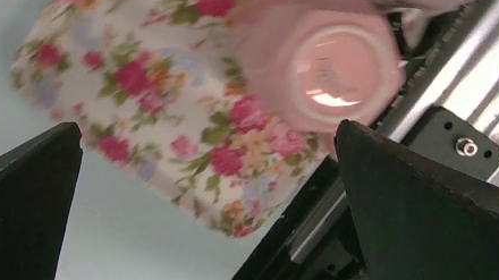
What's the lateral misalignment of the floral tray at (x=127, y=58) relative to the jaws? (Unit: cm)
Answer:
5.7 cm left to line up with the floral tray.
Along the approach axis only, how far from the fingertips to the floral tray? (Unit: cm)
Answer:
Around 12.8 cm to go.
